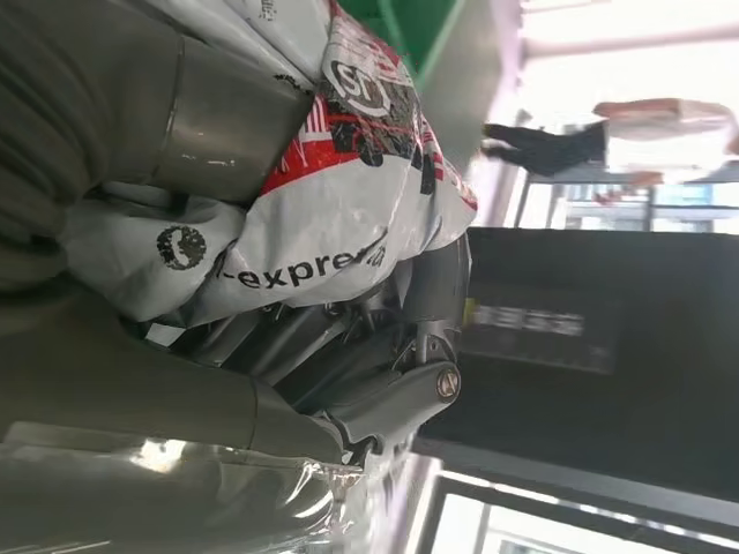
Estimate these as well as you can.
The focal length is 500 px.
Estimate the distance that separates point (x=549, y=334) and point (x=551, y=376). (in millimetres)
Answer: roughly 26 millimetres
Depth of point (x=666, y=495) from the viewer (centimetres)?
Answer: 21.1 centimetres, roughly.
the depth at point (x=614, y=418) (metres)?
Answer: Looks like 0.235 metres.
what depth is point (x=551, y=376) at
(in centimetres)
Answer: Estimated at 26.0 centimetres.
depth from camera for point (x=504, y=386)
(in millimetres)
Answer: Around 268 millimetres.
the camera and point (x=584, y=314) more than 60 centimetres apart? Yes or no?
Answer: no
